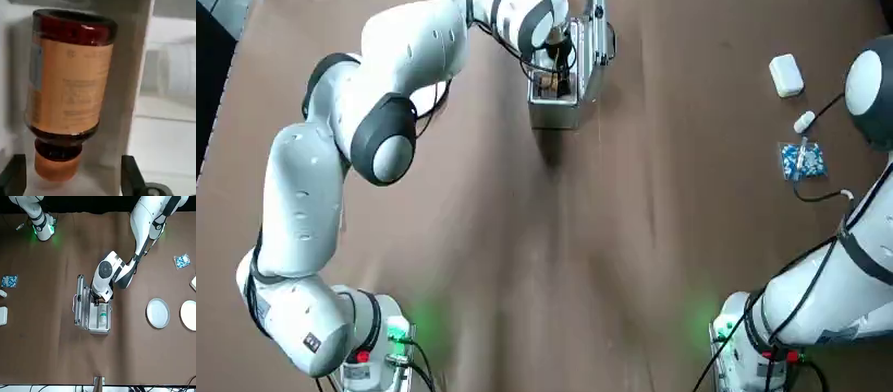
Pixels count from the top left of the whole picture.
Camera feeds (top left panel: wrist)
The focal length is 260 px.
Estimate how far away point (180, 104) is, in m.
0.164
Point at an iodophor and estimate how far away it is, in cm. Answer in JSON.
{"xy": [65, 93], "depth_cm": 12.8}
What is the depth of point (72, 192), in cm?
16.8
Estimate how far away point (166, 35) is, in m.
0.154
